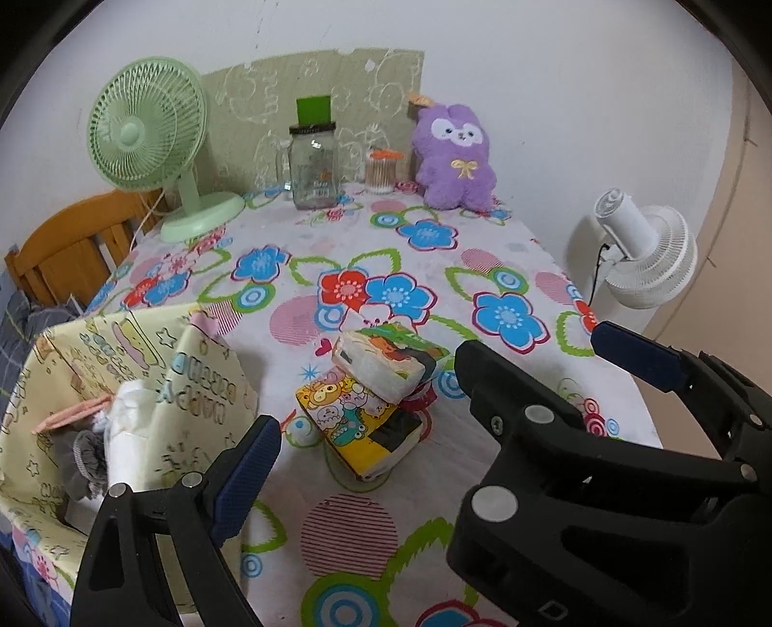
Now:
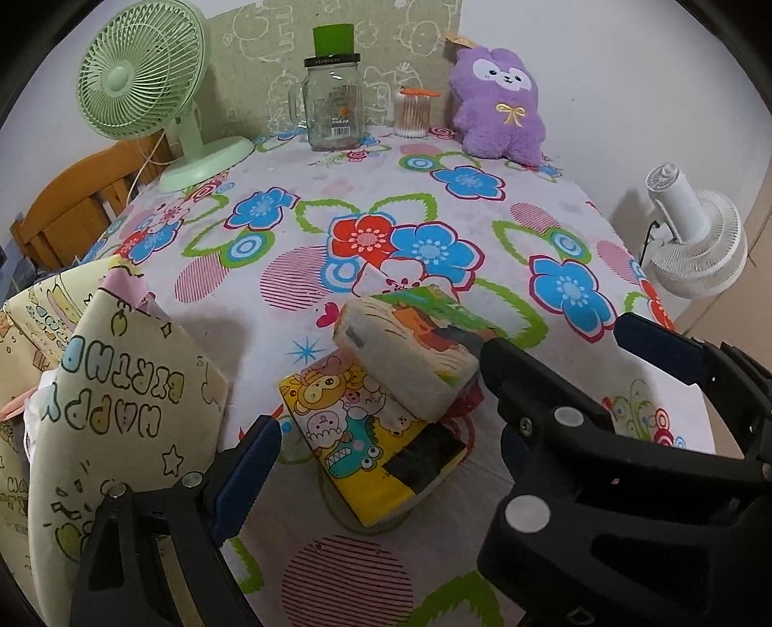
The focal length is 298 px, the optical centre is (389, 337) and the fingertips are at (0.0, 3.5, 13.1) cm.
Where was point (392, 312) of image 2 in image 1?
[369, 340]
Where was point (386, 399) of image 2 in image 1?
[368, 397]
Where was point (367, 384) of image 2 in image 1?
[355, 389]
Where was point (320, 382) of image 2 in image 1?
[324, 389]
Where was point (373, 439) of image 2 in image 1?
[361, 420]
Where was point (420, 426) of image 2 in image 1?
[391, 410]
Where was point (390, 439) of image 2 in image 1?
[372, 420]
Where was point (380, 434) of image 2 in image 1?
[365, 418]
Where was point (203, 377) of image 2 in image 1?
[244, 390]
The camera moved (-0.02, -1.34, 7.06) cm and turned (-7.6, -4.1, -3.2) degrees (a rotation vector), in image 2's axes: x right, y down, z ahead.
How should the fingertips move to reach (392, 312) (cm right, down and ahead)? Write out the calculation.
Match in image 1: (369, 340)
Lens distortion: small
Corrected for the turn = (369, 340) rotated by (7.6, 4.1, 3.2) degrees = (391, 300)
Parallax in y = 300 − 312 = -12 px
Pixels from centre = 300 − 337 = -37 px
Depth = (focal length × move down − pixels from centre × move ahead) / parallax = (298 × (-1.34) − (-37) × 7.06) / (-12) = (-399.32 − (-261.22)) / (-12) = -138.1 / (-12) = 11.5 cm
Right of the camera = (x − centre x) × depth / focal length = (392 − 389) × 11.5 / 298 = 0.1 cm
Down from the camera = (y − centre y) × depth / focal length = (312 − 337) × 11.5 / 298 = -1.0 cm
Offset = (right, down, depth) − fingertips = (0.1, -1.0, 11.5) − (0.0, 3.5, 13.1) = (0.1, -4.5, -1.6) cm
Between the fingers? no
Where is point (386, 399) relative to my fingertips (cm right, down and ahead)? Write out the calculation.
Match in image 1: (368, 397)
Lens distortion: small
Corrected for the turn = (368, 397) rotated by (7.6, 4.1, 3.2) degrees = (387, 356)
Parallax in y = 356 − 399 = -43 px
Pixels from centre = 356 − 337 = 19 px
Depth = (focal length × move down − pixels from centre × move ahead) / parallax = (298 × (-1.34) − 19 × 7.06) / (-43) = (-399.32 − 134.14) / (-43) = -533.46 / (-43) = 12.4 cm
Right of the camera = (x − centre x) × depth / focal length = (386 − 389) × 12.4 / 298 = -0.1 cm
Down from the camera = (y − centre y) × depth / focal length = (399 − 337) × 12.4 / 298 = 2.6 cm
Offset = (right, down, depth) − fingertips = (-0.1, 2.6, 12.4) − (0.0, 3.5, 13.1) = (-0.1, -0.9, -0.7) cm
Between the fingers? yes
